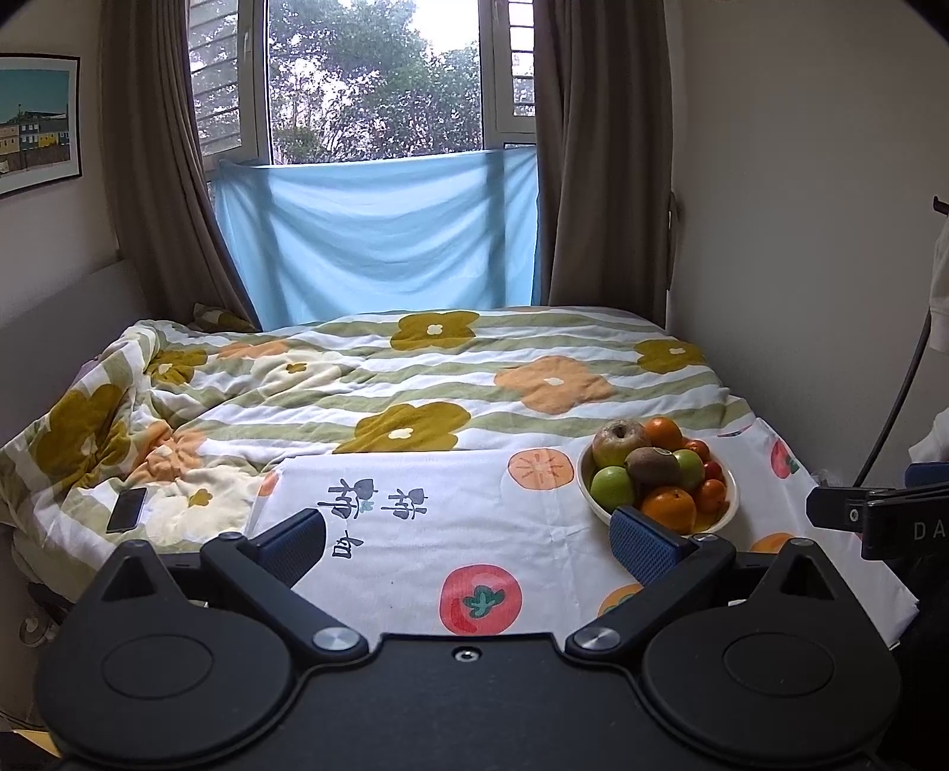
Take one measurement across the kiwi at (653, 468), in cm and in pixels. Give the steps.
Real size ≈ 4.1 cm
Edges: (653, 446), (653, 486)
Size in pixels = 486 - 446 = 40 px
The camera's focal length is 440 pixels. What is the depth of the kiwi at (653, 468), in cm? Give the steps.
Distance from the camera = focal length × real size / size in pixels = 440 × 4.1 / 40 = 45.1 cm
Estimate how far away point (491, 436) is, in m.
0.897
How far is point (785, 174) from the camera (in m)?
0.805
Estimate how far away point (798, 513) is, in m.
0.421
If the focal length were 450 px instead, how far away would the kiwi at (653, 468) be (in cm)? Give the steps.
Distance from the camera = focal length × real size / size in pixels = 450 × 4.1 / 40 = 46.1 cm
